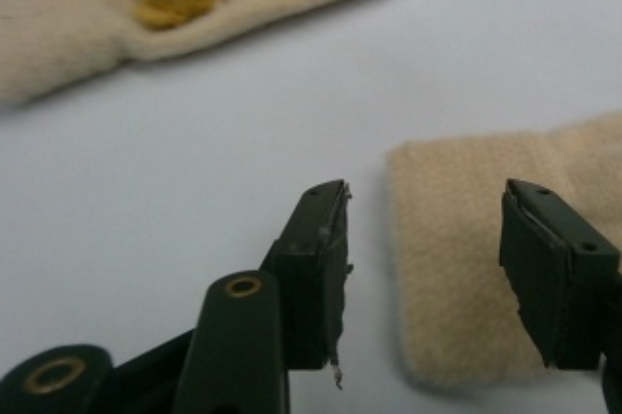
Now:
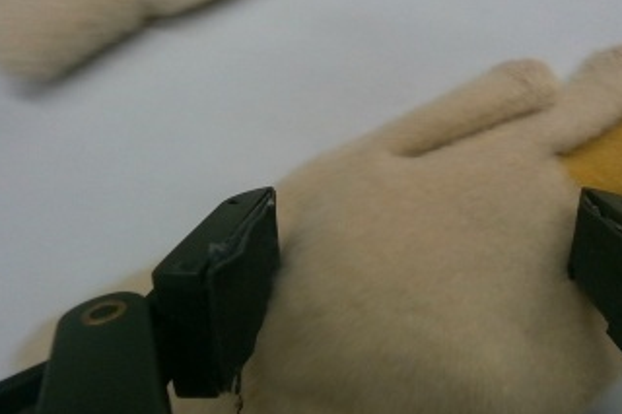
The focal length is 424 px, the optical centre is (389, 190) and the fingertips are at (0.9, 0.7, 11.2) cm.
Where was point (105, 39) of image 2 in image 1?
[77, 75]
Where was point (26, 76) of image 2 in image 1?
out of view
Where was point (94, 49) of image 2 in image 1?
[64, 82]
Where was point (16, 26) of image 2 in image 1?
out of view
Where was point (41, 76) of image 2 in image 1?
[7, 101]
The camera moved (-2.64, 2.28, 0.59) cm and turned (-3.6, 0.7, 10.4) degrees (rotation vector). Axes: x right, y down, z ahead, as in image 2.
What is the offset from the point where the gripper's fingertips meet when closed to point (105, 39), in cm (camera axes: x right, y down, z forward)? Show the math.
In image 1: (77, 75)
Lens distortion: small
Without the rotation = (77, 75) rotated by (3.6, -0.7, -10.4) degrees = (46, 105)
Parallax in y = 105 - 39 = 66 px
Pixels from centre = 105 - 190 = -85 px
Depth = (focal length * move down - pixels from centre * move ahead) / parallax = (424 * 2.28 - (-85) * 0.59) / 66 = (966.72 - (-50.15)) / 66 = 1016.87 / 66 = 15.4 cm
Right of the camera = (x - centre x) * depth / focal length = (105 - 389) * 15.4 / 424 = -10.3 cm
Down from the camera = (y - centre y) * depth / focal length = (39 - 190) * 15.4 / 424 = -5.5 cm
From the fingertips = (right, down, depth) - fingertips = (-10.3, -5.5, 15.4) - (0.9, 0.7, 11.2) = (-11.2, -6.2, 4.2) cm
Would closing now pinch that exact spot? no
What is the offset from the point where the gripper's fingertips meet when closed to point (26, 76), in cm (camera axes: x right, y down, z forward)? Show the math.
In image 1: out of view, so can't triangulate
Depth by eye ~ 14.2 cm
Right of the camera = (x - centre x) * depth / focal length = (26 - 389) * 14.2 / 424 = -12.2 cm
Down from the camera = (y - centre y) * depth / focal length = (76 - 190) * 14.2 / 424 = -3.8 cm
From the fingertips = (right, down, depth) - fingertips = (-12.2, -3.8, 14.2) - (0.9, 0.7, 11.2) = (-13.1, -4.5, 3.0) cm
Would closing now pinch that exact spot? no
